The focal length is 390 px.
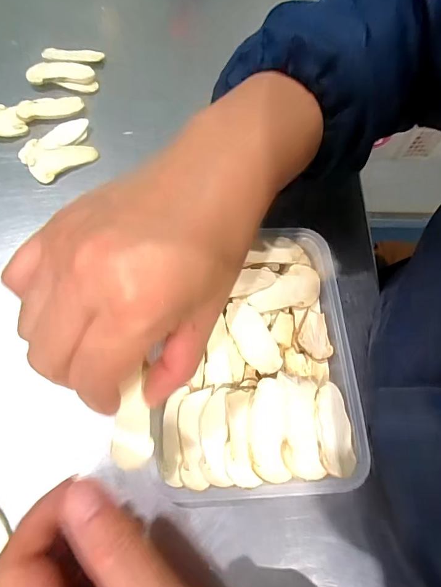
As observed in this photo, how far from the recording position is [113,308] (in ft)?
0.484

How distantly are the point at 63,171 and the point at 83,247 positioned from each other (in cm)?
21.1

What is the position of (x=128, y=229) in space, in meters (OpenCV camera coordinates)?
(-0.037, -0.026, 0.156)

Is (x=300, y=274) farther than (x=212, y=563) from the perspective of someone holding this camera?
Yes

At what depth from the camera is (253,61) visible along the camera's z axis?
0.719 ft

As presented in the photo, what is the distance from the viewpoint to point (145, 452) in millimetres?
200

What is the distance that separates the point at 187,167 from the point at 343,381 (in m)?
0.177

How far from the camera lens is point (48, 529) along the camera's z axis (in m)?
0.170

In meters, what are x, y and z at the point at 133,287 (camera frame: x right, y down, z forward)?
(-0.032, -0.002, 0.146)

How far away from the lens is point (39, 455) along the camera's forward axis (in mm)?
252

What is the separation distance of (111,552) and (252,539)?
115 millimetres

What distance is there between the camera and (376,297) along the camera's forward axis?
1.028 ft

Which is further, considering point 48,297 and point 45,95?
point 45,95

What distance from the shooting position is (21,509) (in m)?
0.233

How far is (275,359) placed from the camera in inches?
10.42

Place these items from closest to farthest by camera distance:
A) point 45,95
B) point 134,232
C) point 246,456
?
point 134,232 < point 246,456 < point 45,95

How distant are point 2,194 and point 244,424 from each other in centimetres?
26.9

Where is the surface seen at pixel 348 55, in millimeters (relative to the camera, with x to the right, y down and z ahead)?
(64, -120, 204)

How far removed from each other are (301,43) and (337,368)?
7.68 inches

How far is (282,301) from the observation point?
0.935 ft

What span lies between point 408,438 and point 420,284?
3.51 inches

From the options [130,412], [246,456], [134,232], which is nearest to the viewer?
[134,232]

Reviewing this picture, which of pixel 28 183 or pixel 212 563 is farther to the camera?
pixel 28 183
